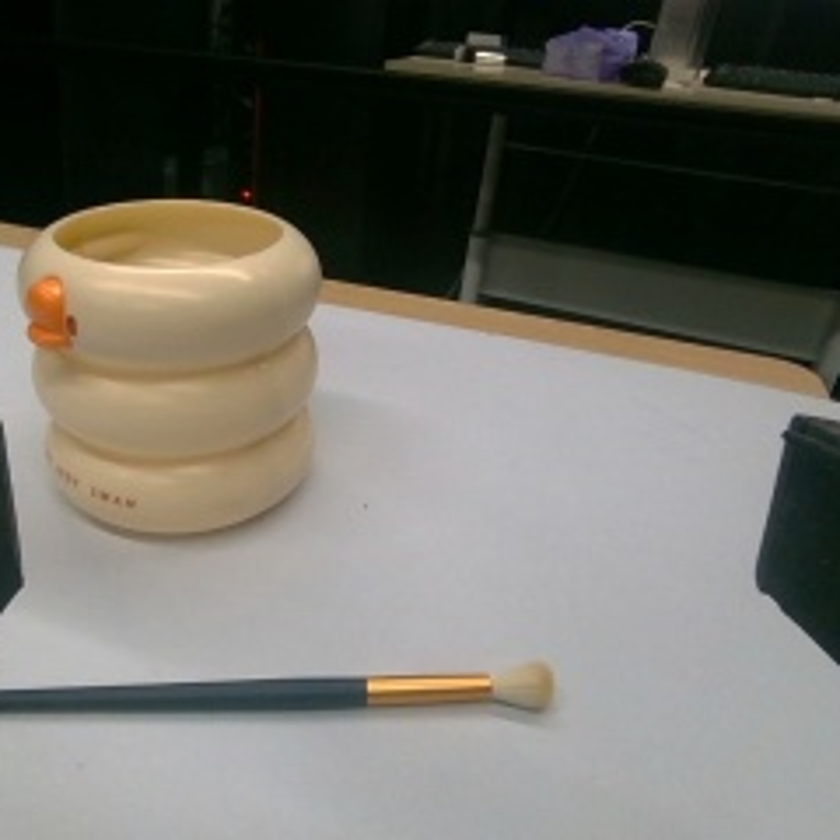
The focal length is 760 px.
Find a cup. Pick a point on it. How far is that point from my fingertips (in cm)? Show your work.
Where the fingertips would meet: pixel (383, 478), depth ≈ 11.2 cm
Cup: pixel (173, 369), depth ≈ 23.4 cm
Ahead = object depth − fingertip depth = 23.4 − 11.2 = 12.2 cm
Right of the fingertips ≈ -5.5 cm
Down from the fingertips ≈ -2.4 cm
Straight-line distance = √(ahead² + right² + down²) = √(12.2² + (-5.5)² + (-2.4)²) = 13.6 cm
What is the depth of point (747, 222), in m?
1.464
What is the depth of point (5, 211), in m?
1.573
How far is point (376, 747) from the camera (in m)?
0.202
